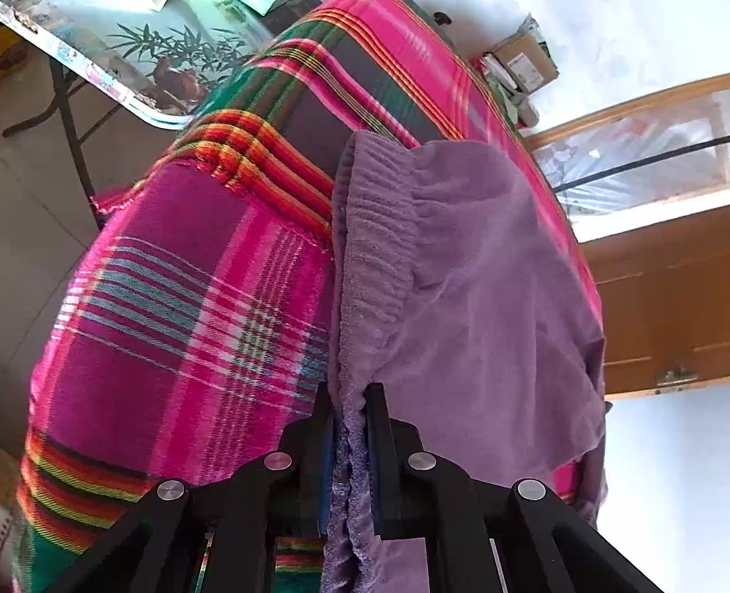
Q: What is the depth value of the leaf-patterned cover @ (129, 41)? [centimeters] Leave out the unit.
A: 19.0
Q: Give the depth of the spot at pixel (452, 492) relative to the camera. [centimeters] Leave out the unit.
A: 6.7
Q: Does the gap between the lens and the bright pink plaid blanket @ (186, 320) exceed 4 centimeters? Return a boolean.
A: True
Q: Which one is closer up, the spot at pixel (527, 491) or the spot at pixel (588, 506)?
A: spot at pixel (527, 491)
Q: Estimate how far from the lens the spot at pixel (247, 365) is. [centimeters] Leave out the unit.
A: 10.9
